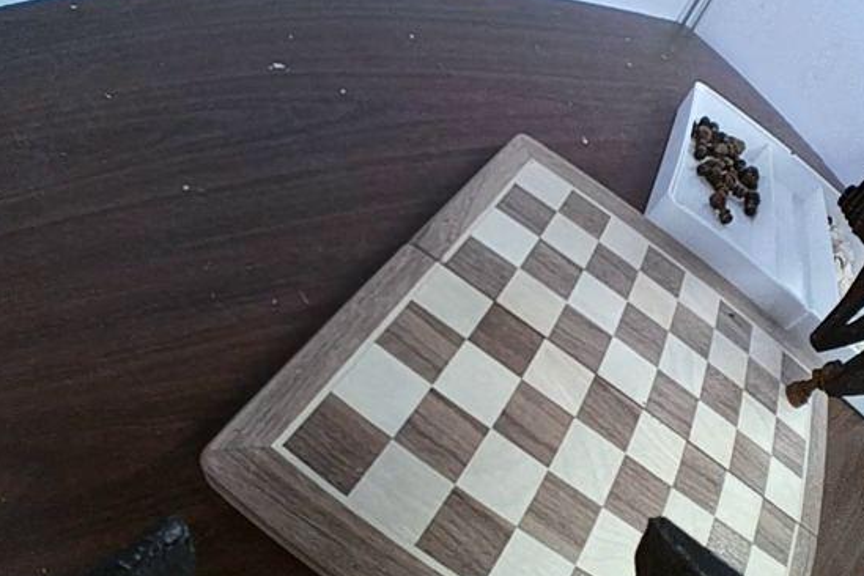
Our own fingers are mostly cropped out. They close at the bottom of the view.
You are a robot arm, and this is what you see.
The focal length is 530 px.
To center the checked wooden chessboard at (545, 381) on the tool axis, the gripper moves 5.8 cm right and 5.1 cm down.
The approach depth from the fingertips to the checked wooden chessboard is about 13.1 cm.
